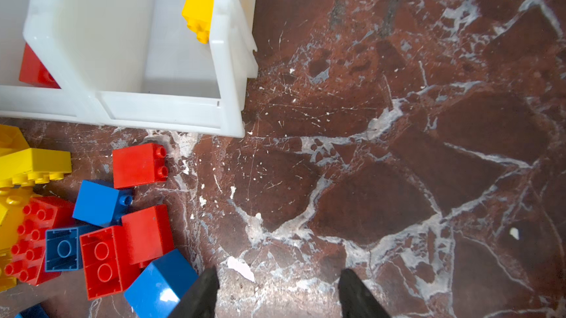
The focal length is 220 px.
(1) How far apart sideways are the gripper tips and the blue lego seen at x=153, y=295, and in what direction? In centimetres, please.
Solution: 8.6 cm to the left
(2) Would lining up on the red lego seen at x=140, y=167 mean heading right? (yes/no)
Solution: No
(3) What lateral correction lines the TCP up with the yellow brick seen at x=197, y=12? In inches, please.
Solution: 2.3 in to the left
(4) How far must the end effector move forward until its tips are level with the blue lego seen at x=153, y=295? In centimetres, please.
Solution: 3.8 cm
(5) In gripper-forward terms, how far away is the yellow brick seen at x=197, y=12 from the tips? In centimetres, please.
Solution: 13.6 cm
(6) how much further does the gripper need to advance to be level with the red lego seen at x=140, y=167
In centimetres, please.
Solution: 10.1 cm
